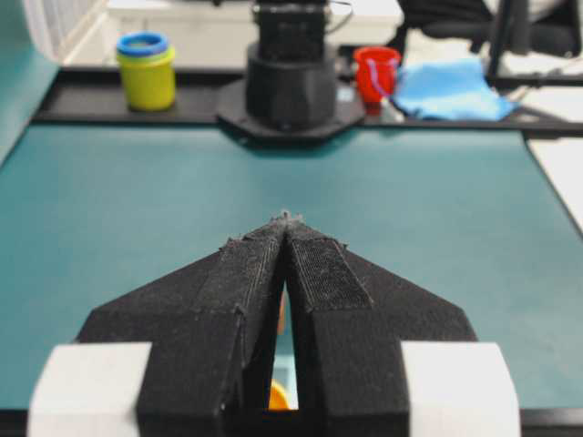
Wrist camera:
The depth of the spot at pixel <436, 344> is 62 millimeters.
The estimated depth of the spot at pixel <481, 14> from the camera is 1774 millimeters.
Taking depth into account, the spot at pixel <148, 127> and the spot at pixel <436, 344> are 801 millimeters apart.
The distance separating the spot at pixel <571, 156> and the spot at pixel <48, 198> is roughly 722 millimeters.
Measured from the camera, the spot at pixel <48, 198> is 664 millimeters away.
